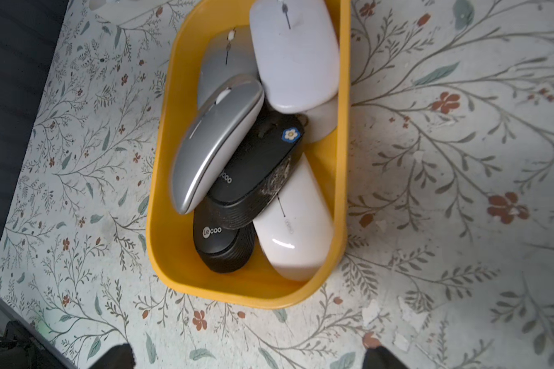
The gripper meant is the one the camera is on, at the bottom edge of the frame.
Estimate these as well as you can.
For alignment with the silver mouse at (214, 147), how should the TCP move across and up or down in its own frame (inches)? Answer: left 1.0 in; up 1.3 in
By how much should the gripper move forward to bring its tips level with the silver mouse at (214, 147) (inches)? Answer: 4.7 in
